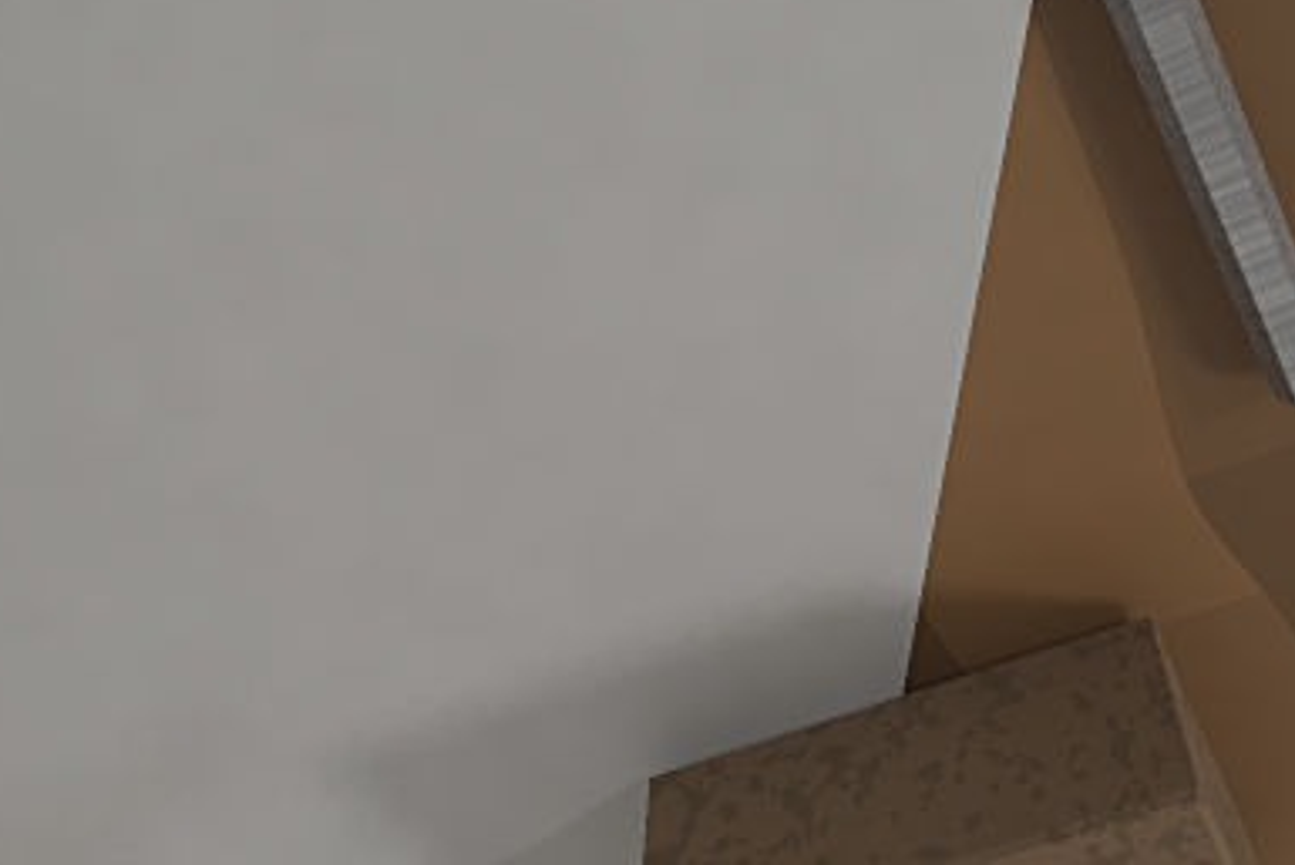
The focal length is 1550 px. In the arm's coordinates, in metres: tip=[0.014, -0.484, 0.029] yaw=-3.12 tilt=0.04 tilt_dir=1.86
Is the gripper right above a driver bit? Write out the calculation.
Driver bit: pixel (1202, 126)
Spot straight below the gripper: (691, 100)
Gap right in the picture ≈ 0.045 m
Gap up in the picture ≈ -0.001 m
Picture right, in the arm's axes = (cos(yaw), sin(yaw)) = (cos(-3.12), sin(-3.12)) = (-1.000, -0.022)
Picture up, in the arm's axes = (-sin(yaw), cos(yaw)) = (0.022, -1.000)
Move = gap right × picture right + gap up × picture up = 0.045 × (-1.000, -0.022) + (-0.001) × (0.022, -1.000) = (-0.045, 0.000) m
Target = tip + move = (0.014, -0.484) + (-0.045, 0.000) = (-0.031, -0.484) m
Length of the move = √((-0.045)² + 0.000²) = 0.045 m
Lined up (within 0.02 m)? 0.045 ≥ 0.02, so no
